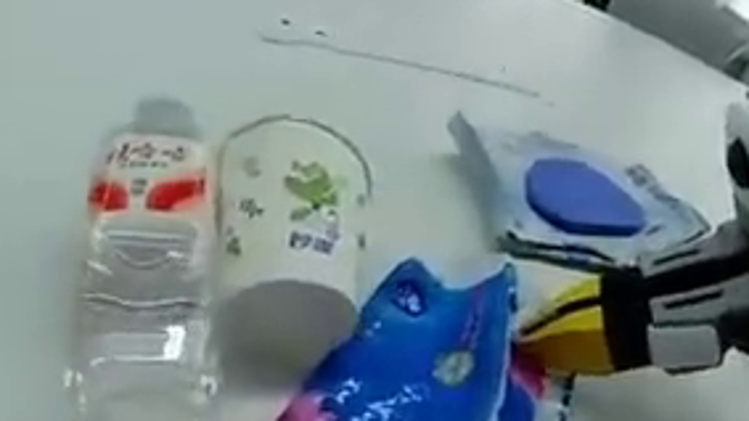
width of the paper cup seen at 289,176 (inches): 2.1
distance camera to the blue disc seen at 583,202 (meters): 0.380
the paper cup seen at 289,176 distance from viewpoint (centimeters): 21.0
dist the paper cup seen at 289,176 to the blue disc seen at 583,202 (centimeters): 24.6
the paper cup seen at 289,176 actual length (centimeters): 10.7
